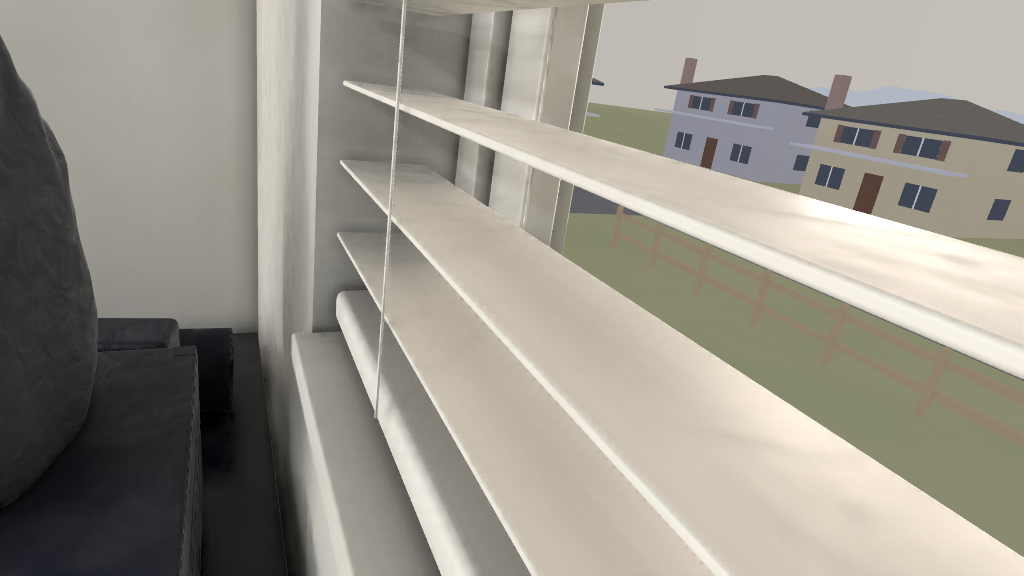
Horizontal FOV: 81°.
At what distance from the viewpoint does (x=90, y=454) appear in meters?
0.432

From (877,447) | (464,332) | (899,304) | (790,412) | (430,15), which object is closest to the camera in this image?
(899,304)

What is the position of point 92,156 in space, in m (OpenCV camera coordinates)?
(-0.607, -0.190, 0.866)

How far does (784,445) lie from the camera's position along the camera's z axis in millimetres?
113

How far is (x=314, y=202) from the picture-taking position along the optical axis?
1.178 feet

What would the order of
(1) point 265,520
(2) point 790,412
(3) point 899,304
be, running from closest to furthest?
(3) point 899,304 < (2) point 790,412 < (1) point 265,520

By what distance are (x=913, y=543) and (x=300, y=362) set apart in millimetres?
312

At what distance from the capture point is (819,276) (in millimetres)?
67

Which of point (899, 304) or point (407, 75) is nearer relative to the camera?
point (899, 304)

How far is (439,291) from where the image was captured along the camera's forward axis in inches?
11.21

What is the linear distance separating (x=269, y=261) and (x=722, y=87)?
145.887 feet

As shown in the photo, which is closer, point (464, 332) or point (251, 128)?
point (464, 332)

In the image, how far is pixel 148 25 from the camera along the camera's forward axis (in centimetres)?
83.8

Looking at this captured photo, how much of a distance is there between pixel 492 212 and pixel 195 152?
827mm

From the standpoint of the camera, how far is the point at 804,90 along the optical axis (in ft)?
129.698

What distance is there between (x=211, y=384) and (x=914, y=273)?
0.820 m

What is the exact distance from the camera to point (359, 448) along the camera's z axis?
0.905 feet

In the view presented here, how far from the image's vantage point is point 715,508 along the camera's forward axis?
0.092 meters

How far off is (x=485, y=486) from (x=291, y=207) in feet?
1.273

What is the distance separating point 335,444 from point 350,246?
0.362 feet

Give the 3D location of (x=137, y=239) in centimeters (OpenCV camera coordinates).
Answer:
(-58.1, -7.5, 92.8)

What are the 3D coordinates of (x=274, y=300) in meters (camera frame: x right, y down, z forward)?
(-0.271, 0.014, 0.681)

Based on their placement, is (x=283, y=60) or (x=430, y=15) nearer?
(x=430, y=15)
